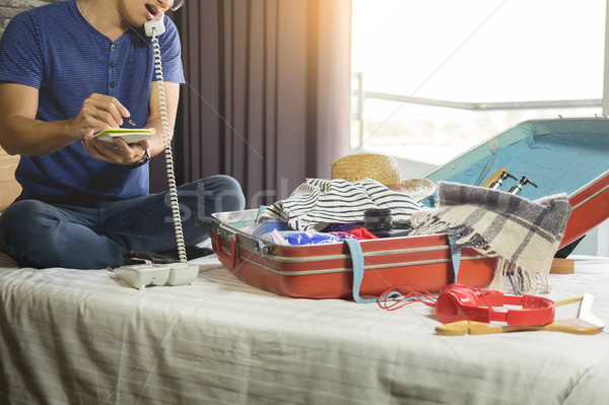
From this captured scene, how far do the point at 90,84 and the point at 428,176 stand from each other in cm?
99

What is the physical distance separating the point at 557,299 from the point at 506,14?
12.1ft

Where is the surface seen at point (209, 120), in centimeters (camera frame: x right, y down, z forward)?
(-46, -40, 294)

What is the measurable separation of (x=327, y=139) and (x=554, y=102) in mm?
1591

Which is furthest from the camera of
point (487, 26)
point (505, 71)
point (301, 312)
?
point (505, 71)

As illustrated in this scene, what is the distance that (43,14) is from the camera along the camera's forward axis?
1519mm

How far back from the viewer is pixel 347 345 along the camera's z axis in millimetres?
760

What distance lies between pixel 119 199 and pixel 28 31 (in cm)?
47

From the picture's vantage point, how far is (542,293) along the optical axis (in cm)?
102

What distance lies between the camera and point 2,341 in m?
1.08

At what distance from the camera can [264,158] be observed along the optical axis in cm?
276

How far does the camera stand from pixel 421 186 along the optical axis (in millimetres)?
1632

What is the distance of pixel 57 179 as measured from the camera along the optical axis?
1548 millimetres

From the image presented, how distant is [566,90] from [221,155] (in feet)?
11.4

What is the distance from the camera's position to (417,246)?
97cm

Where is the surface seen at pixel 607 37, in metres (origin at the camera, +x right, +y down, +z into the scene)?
(1.18, -0.64, 2.33)

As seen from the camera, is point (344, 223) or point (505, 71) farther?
point (505, 71)

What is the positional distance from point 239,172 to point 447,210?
1903mm

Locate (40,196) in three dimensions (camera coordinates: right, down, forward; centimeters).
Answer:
(-68, -2, 154)

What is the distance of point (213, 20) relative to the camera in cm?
286

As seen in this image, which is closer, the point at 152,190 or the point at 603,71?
the point at 603,71

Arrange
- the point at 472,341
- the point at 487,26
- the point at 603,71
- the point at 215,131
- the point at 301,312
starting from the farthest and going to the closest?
the point at 487,26 > the point at 215,131 > the point at 603,71 > the point at 301,312 > the point at 472,341

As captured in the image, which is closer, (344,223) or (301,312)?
(301,312)
